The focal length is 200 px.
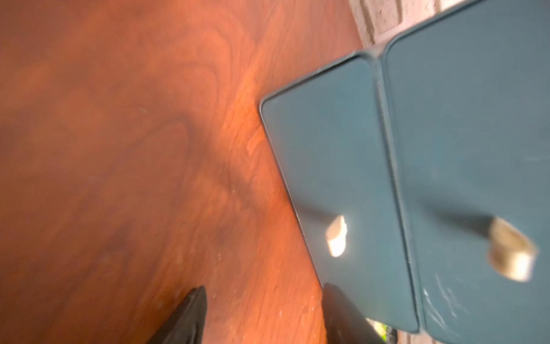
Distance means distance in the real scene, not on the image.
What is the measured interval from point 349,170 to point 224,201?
0.078m

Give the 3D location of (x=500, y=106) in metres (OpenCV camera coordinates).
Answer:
(0.086, -0.024, 0.081)

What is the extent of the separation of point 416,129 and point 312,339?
178mm

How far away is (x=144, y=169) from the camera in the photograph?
0.087 metres

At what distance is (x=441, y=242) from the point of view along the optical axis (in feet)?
0.371

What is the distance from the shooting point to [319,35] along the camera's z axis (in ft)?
0.813

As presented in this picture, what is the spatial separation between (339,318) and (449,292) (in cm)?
9.0

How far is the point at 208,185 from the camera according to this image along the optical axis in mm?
112

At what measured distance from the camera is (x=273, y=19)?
17.5cm

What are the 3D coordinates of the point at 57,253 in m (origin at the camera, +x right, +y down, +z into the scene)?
(-0.073, 0.025, 0.064)

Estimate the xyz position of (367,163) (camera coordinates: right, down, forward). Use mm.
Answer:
(52, -4, 116)

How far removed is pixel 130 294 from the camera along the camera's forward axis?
7.9 cm

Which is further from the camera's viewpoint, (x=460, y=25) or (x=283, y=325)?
(x=283, y=325)

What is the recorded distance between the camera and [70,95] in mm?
70

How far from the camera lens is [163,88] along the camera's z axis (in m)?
0.096

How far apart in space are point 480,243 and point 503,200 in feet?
0.080

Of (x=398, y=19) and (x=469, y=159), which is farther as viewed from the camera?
(x=398, y=19)

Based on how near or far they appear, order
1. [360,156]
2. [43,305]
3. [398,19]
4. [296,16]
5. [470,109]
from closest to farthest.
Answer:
1. [43,305]
2. [470,109]
3. [360,156]
4. [296,16]
5. [398,19]

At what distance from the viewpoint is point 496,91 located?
0.262 ft

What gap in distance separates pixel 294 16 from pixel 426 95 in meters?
0.167

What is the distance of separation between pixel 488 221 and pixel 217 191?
135 mm

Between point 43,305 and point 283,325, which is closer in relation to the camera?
point 43,305

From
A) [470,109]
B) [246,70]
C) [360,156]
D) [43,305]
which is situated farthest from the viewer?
[246,70]
